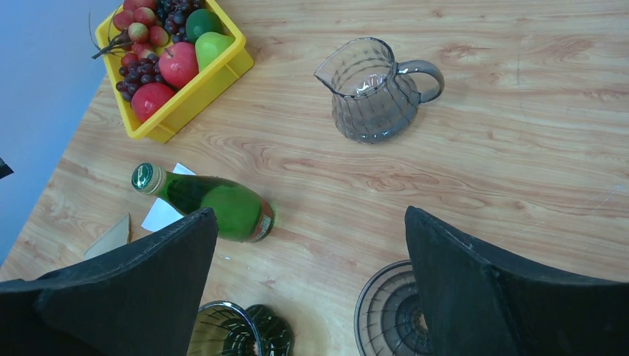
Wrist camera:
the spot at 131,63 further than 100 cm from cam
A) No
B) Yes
A

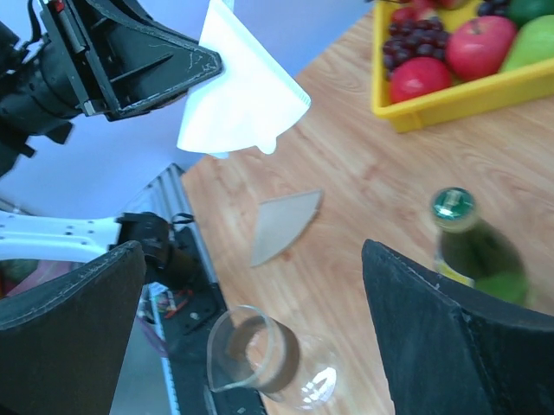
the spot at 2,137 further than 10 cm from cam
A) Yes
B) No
A

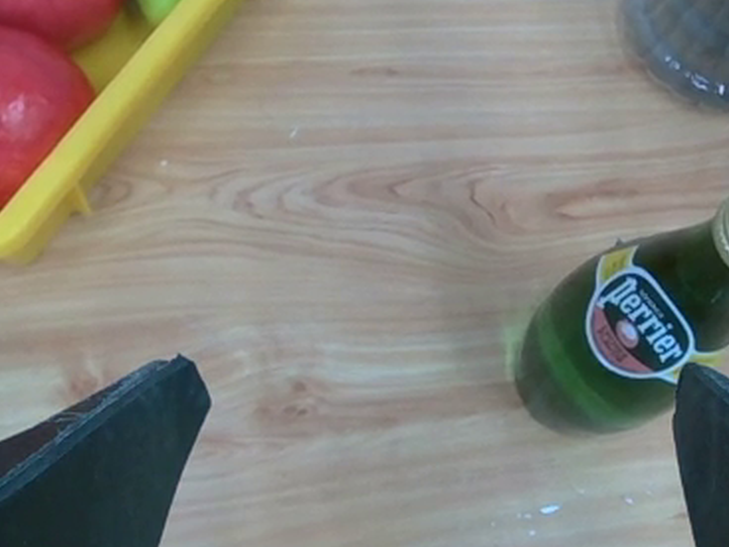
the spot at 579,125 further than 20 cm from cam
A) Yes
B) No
A

